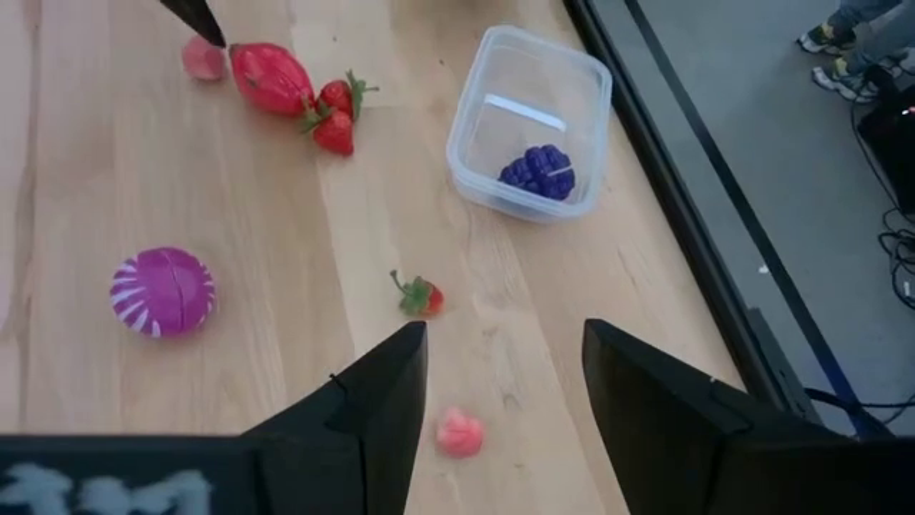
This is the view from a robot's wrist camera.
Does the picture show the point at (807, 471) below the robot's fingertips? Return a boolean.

True

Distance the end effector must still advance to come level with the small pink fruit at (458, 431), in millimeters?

Approx. 142 mm

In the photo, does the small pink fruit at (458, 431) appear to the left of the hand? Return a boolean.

True

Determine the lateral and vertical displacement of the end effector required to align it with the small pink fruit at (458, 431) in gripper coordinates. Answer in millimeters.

Left: 12 mm; down: 150 mm

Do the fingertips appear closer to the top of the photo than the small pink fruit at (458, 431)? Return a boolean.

True

